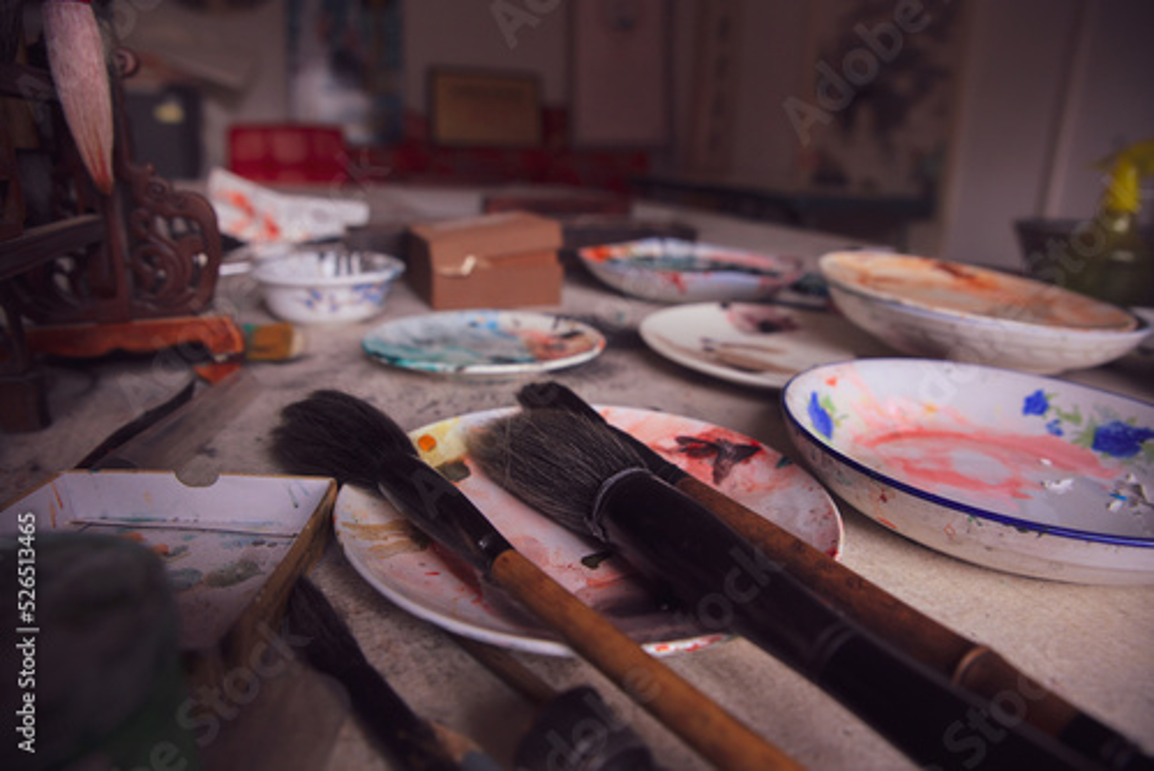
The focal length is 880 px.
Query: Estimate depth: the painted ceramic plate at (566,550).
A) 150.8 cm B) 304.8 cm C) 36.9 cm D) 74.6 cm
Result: C
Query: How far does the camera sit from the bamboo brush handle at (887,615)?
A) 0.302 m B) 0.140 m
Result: A
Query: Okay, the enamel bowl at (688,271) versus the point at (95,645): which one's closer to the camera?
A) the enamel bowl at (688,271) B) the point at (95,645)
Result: B
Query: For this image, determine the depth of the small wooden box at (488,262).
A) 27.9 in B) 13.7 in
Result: A
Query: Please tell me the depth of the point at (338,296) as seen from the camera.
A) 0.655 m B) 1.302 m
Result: A
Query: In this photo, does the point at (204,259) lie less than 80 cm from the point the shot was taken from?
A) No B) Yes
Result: B
